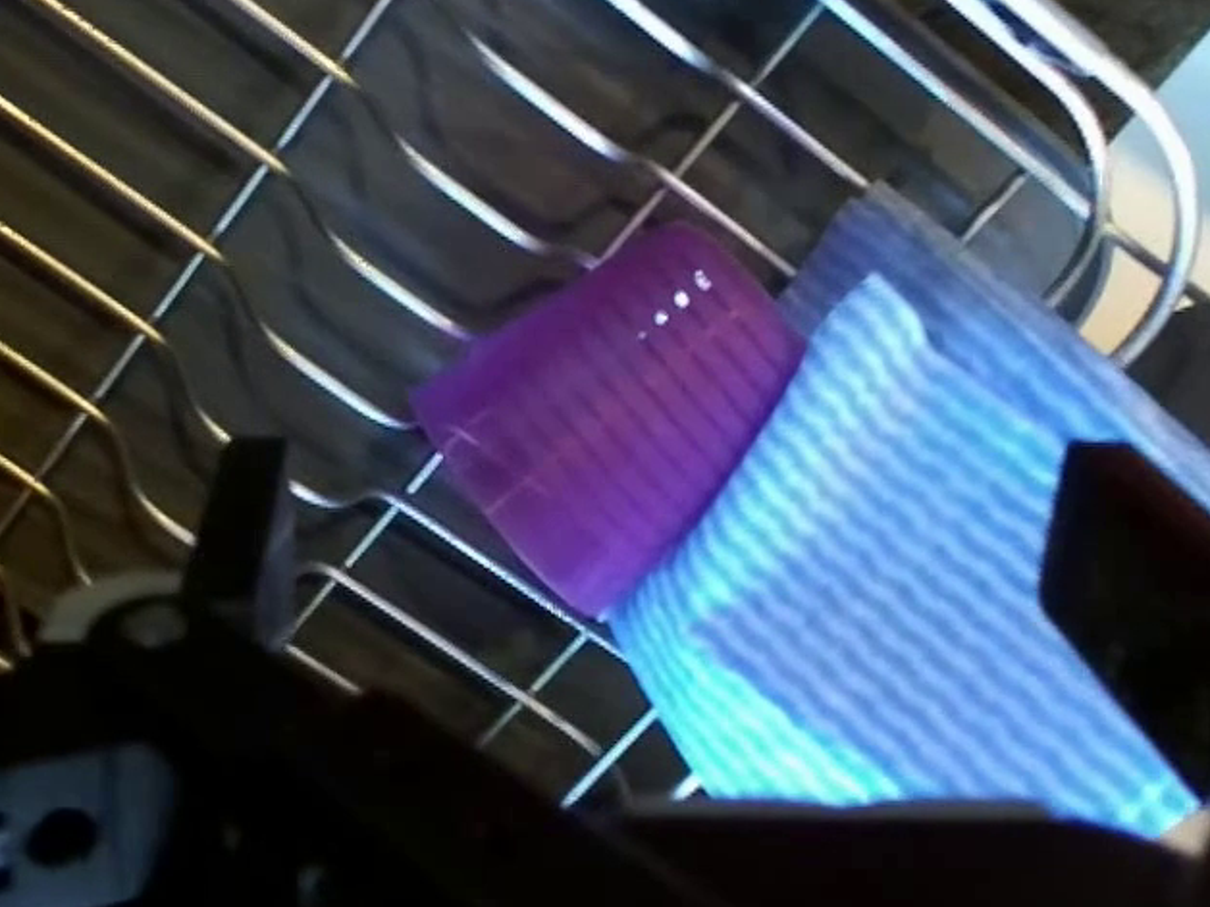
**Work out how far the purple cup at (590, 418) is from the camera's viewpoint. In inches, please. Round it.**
13

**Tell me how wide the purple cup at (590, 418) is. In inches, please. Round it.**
3

